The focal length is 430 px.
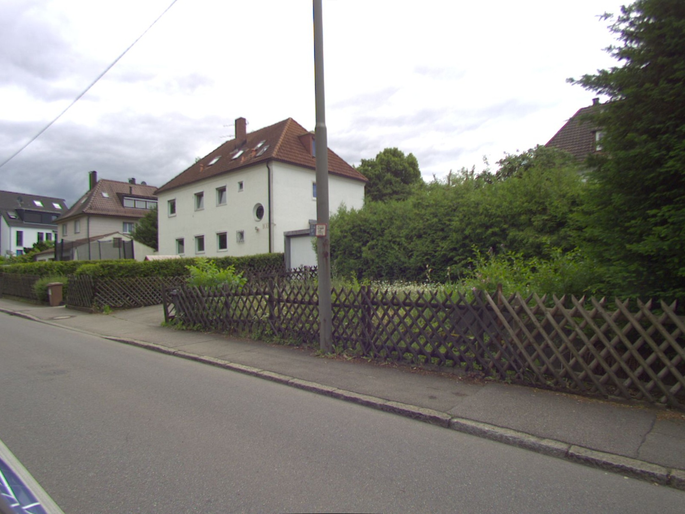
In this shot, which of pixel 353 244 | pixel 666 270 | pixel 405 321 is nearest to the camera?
pixel 666 270

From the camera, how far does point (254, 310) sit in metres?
8.96

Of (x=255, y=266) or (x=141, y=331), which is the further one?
(x=255, y=266)

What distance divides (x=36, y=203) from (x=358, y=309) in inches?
3336

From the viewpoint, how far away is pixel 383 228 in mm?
11500

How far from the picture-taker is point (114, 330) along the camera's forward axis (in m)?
10.7

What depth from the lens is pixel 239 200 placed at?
83.6 ft

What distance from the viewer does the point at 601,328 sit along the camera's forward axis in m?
4.55

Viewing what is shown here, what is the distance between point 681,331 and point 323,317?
14.5 feet

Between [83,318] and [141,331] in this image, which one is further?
[83,318]

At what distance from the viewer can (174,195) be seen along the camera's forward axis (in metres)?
30.5

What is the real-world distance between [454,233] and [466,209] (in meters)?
0.63

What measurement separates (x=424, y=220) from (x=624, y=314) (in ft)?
21.8

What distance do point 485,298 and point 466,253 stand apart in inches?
176

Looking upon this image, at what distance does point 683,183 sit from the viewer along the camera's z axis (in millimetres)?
4562

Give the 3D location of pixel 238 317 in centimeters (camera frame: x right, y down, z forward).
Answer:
(-219, 124, 899)

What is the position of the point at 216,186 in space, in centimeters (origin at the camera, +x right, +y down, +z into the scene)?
(-807, -435, 2715)

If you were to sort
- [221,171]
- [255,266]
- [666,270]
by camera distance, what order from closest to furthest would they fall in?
[666,270], [255,266], [221,171]

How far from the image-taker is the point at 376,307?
21.1 feet

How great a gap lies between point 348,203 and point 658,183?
24197 millimetres

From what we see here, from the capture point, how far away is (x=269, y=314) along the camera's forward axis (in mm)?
8328

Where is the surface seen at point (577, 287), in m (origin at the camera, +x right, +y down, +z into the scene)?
(3.17, 0.40, 5.82)

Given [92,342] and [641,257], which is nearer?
[641,257]
